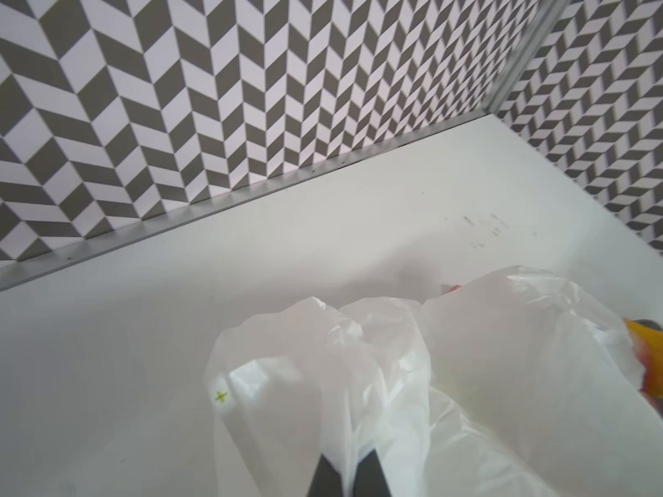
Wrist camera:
Order the spot at pixel x=174, y=121 and the spot at pixel x=300, y=213 by distance to the camera: which is closest?
Answer:
spot at pixel x=174, y=121
Tell me the distance from the viewpoint to the spot at pixel x=175, y=312. [mm] Number only.
Answer:
259
Between the spot at pixel x=276, y=133 and the spot at pixel x=626, y=45, what's closest to the camera?
Answer:
spot at pixel x=276, y=133
